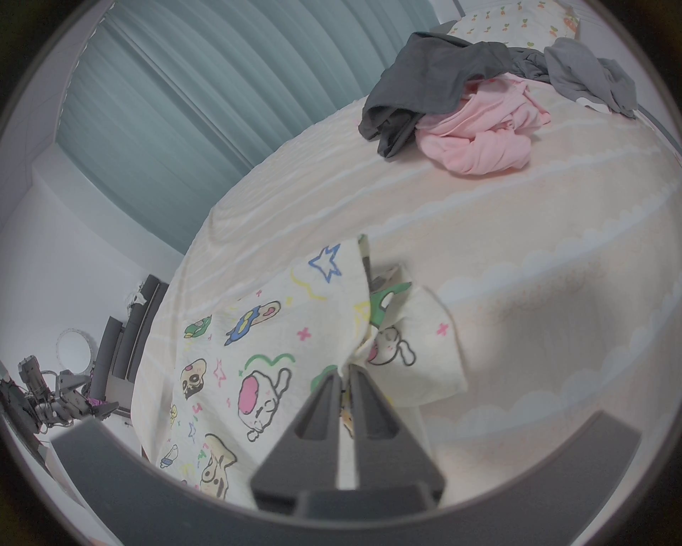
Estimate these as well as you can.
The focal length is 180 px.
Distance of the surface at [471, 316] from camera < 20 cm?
Yes

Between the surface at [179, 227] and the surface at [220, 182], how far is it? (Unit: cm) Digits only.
85.0

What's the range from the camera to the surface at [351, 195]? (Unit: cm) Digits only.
22.2

